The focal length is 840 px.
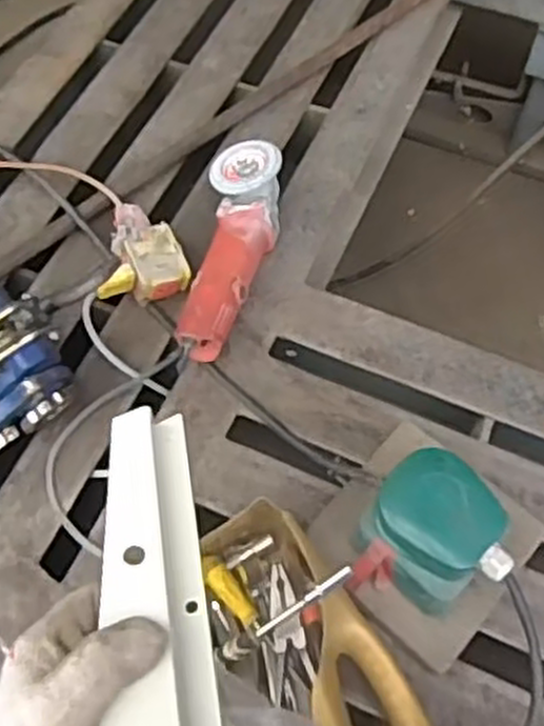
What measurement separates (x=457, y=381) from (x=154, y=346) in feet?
1.175

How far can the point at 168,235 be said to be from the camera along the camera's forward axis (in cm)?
101.6

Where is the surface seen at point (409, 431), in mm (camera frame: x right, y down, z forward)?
(147, 73, 906)

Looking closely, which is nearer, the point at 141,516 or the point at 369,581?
the point at 141,516

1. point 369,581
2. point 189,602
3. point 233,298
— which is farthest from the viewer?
point 233,298

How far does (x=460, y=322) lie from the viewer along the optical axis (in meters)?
1.585

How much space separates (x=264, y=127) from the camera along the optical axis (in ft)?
3.846

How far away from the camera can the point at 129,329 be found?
1007 millimetres

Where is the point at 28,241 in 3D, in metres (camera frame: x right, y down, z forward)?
(-0.313, -0.157, 1.062)

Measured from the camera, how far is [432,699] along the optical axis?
0.810 m

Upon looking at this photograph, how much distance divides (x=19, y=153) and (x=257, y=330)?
435 mm

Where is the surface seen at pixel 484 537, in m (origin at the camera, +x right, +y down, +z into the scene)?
(0.188, 0.153, 0.757)

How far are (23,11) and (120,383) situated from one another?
1.534 meters

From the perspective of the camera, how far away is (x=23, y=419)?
2.928 feet

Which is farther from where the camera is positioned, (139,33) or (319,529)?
(139,33)

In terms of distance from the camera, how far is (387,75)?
120.7cm

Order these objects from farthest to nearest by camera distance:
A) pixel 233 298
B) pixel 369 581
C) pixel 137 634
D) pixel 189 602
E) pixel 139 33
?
pixel 139 33 > pixel 233 298 > pixel 369 581 > pixel 189 602 > pixel 137 634

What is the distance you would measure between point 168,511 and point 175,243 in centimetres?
57.7

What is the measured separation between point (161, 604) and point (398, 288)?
117.8 centimetres

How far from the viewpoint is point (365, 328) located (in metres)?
1.010

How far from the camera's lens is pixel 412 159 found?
1.817 meters

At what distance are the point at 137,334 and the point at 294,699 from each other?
444 mm

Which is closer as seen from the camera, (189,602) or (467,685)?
(189,602)
